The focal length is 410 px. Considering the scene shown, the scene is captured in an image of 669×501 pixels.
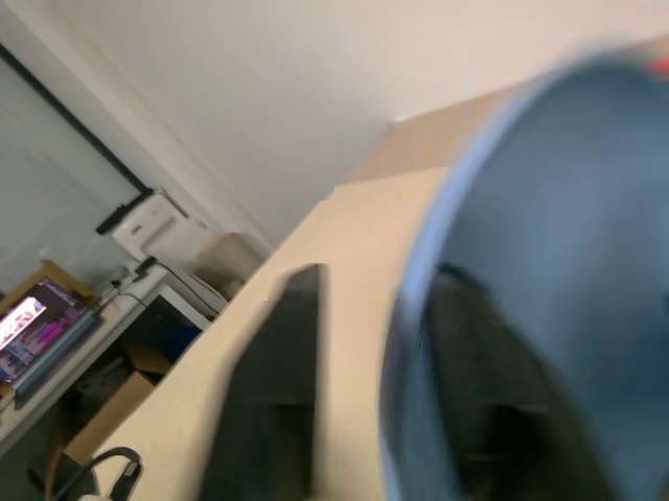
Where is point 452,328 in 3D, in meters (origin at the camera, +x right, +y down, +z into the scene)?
(0.022, 0.014, 0.073)

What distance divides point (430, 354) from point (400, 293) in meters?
0.016

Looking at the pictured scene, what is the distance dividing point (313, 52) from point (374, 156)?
0.239m

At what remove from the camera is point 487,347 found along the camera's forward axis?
0.227 feet

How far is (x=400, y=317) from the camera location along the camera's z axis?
84 mm

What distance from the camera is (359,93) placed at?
822mm

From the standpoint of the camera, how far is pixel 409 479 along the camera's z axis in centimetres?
8.1

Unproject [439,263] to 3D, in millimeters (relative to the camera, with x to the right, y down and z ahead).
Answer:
(24, 3, 89)

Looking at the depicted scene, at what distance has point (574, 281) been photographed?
0.429ft

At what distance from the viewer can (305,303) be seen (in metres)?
0.078

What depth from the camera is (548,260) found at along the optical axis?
0.414 ft

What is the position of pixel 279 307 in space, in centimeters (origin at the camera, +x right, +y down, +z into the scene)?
(-0.9, 1.1, 7.8)

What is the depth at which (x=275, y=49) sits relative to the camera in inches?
33.41

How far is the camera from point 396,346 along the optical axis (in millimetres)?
82

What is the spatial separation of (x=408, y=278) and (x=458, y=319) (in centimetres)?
1.6
